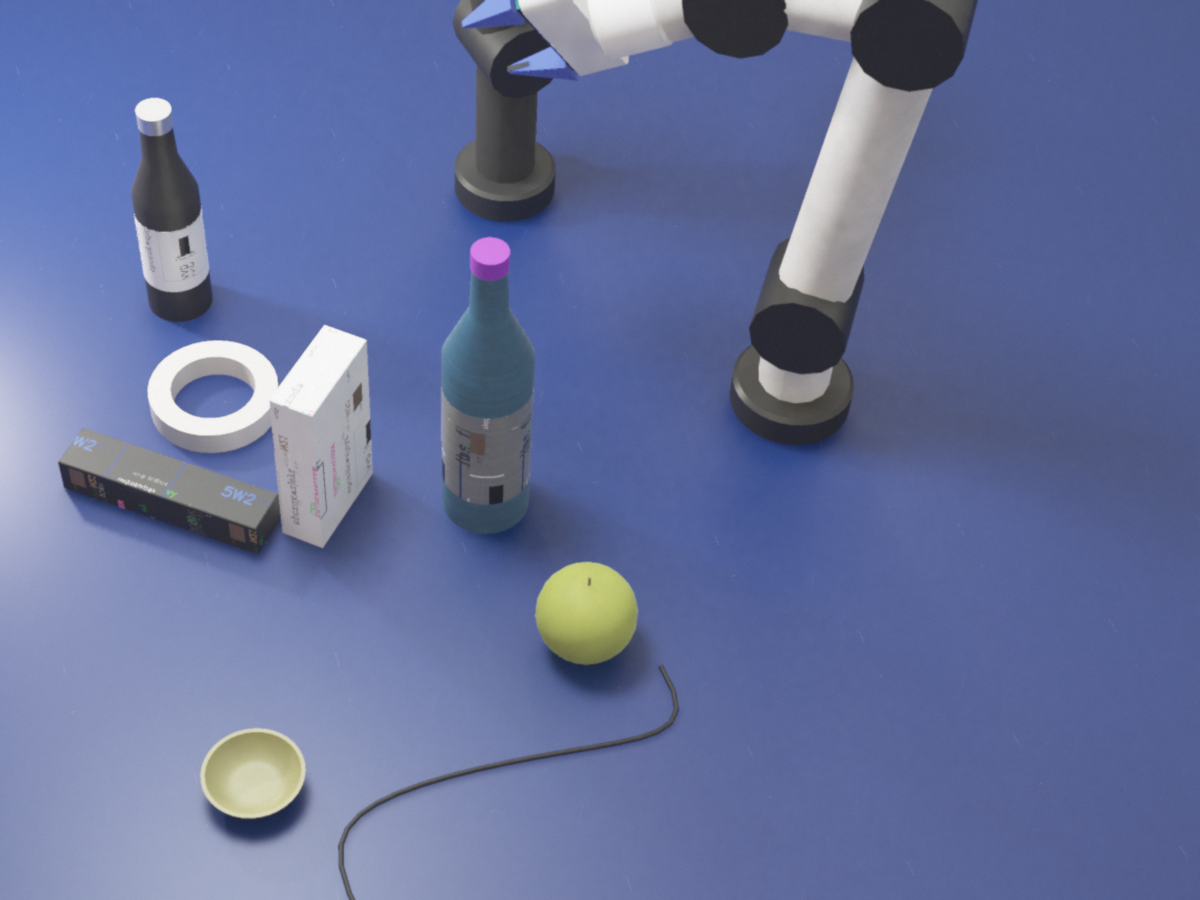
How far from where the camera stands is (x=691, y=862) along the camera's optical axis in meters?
1.54

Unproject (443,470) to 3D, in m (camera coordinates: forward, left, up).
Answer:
(1.719, 0.134, -0.018)

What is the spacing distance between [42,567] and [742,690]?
1.957 ft

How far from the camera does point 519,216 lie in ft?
6.55

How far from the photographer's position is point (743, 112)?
213.3 centimetres

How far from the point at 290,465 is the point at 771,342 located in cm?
42.8

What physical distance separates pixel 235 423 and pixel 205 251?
18.3 cm

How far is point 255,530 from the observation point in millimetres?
1689

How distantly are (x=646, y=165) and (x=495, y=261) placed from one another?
1.874 feet

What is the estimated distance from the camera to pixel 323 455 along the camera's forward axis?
5.406 feet

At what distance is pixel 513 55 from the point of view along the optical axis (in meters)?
1.85

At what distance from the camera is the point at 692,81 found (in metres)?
2.16

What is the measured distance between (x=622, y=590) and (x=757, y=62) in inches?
31.26

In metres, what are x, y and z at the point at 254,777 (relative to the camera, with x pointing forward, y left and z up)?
(1.568, 0.270, -0.255)

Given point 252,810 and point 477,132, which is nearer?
point 252,810

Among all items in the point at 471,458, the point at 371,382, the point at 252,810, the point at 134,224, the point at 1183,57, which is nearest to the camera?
the point at 252,810

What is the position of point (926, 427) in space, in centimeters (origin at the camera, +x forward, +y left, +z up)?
(185.3, -30.1, 2.1)

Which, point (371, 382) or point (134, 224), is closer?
point (371, 382)

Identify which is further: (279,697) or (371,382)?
(371,382)

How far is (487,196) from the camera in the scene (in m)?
1.98

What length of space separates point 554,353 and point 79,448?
444 mm

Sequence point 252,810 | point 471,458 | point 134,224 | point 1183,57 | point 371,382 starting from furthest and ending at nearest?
point 1183,57, point 134,224, point 371,382, point 471,458, point 252,810

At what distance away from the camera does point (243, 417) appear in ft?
5.85
